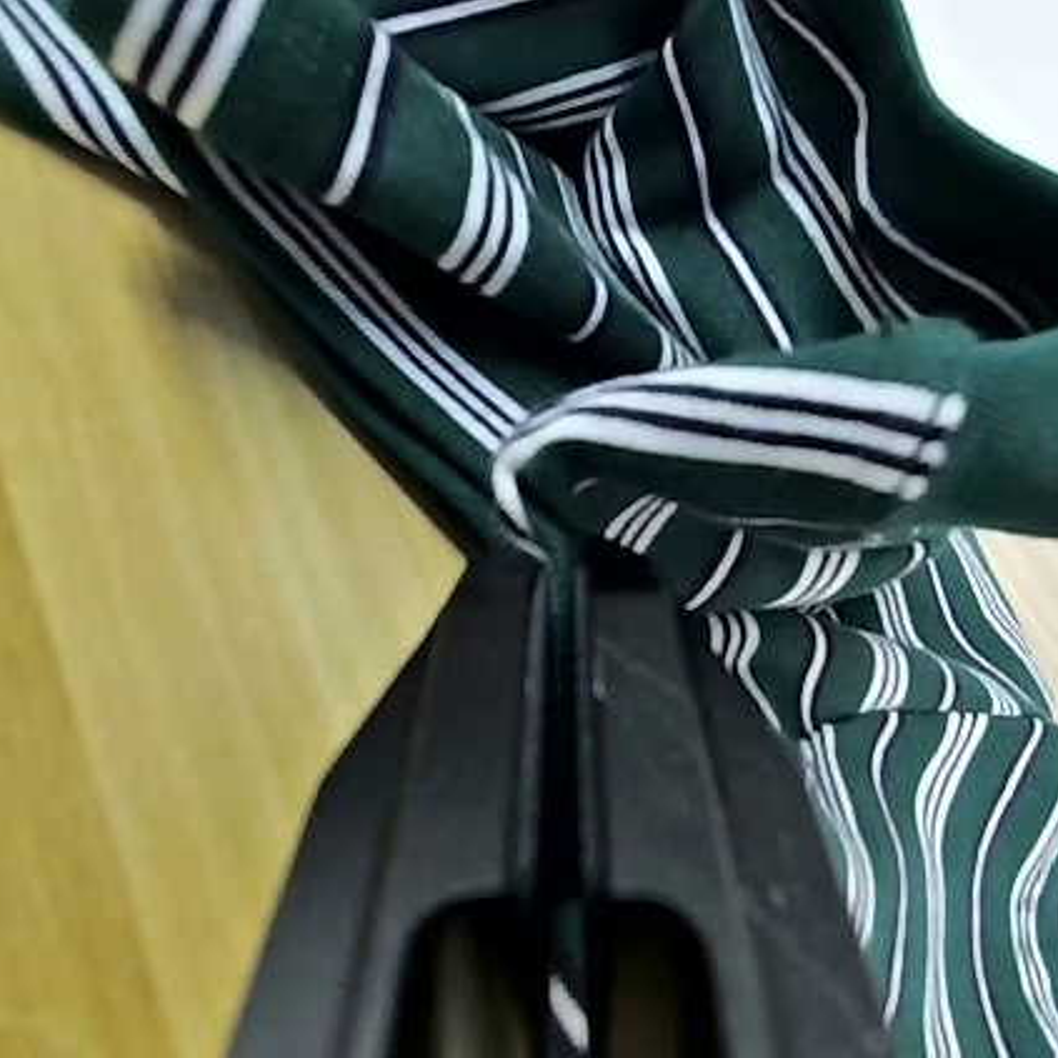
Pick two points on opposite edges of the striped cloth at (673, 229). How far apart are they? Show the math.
True span ≈ 10.5 cm
Opposite edges: (418, 477), (898, 13)
Span in pixels = √((898 - 418)² + (477 - 13)²) = 668 px
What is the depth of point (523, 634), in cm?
7.1
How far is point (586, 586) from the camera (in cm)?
7.6
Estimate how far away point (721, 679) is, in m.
0.067
